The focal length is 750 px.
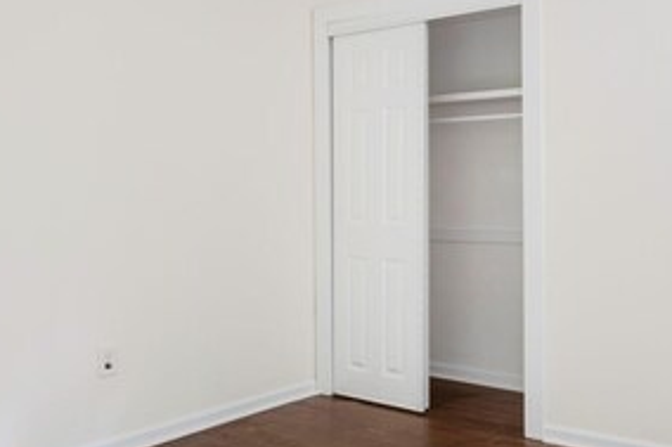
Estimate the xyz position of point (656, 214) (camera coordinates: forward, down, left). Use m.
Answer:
(3.10, -0.04, -1.40)

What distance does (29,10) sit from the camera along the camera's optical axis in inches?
127

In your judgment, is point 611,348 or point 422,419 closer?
point 611,348

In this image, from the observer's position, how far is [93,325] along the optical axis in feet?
11.4

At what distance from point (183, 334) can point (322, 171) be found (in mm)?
1259

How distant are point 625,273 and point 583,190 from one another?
42 cm

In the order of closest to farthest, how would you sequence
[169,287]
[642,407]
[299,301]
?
[642,407] < [169,287] < [299,301]

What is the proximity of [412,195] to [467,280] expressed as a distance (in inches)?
36.8

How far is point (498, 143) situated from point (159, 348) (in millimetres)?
2281

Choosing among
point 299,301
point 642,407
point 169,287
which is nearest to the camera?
point 642,407

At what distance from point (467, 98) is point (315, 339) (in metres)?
1.69

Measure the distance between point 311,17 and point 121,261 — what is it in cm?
186

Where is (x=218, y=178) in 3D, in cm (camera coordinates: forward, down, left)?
(396, -23, 59)

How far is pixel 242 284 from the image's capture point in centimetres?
410

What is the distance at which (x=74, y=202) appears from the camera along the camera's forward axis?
3395mm

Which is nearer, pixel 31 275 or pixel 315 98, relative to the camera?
pixel 31 275

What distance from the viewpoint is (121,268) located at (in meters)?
3.57

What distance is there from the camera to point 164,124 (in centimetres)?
371

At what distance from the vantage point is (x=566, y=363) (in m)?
3.41

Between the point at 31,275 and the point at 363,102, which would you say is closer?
the point at 31,275

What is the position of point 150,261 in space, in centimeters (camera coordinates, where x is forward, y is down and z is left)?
(367, 18, 86)

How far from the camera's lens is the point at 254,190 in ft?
13.6

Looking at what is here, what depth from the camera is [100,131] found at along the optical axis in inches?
137
